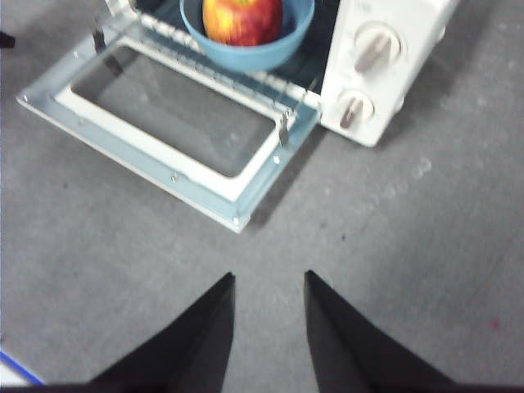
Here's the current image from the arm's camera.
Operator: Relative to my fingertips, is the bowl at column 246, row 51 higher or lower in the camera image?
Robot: higher
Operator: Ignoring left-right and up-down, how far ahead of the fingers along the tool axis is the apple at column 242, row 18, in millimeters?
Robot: 250 mm
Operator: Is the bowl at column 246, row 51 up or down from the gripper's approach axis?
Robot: up
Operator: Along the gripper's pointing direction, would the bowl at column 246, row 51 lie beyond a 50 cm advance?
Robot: nope
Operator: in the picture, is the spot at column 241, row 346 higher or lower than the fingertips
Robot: lower
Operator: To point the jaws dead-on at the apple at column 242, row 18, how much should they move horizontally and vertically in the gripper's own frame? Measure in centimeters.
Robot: left: 2.3 cm and up: 9.9 cm
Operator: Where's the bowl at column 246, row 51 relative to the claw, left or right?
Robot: left
